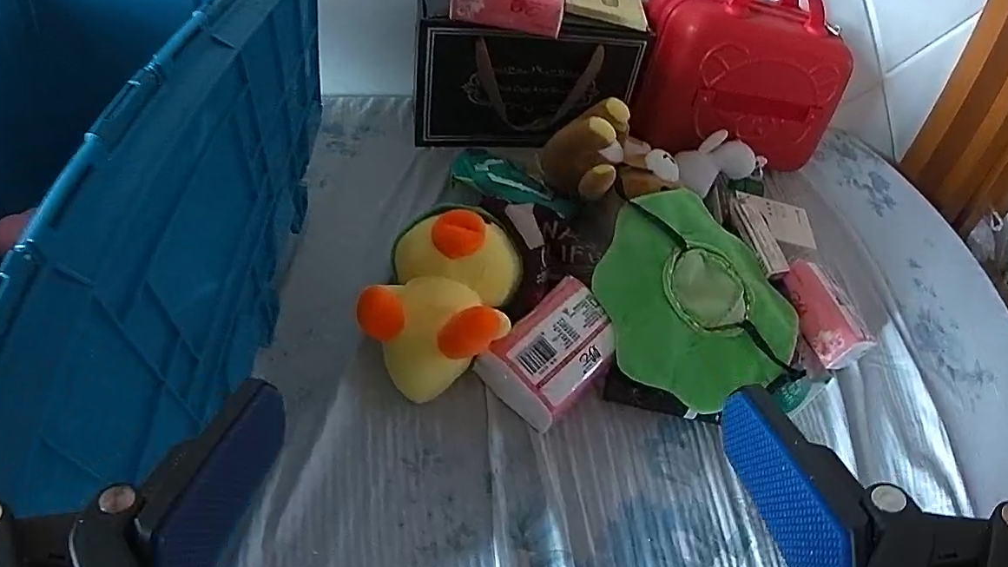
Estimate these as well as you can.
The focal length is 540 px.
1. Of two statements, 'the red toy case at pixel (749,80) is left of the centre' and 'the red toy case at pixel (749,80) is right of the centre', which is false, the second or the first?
the first
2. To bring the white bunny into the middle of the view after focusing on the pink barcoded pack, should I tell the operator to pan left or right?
right
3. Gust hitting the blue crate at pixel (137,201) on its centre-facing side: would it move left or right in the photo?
left
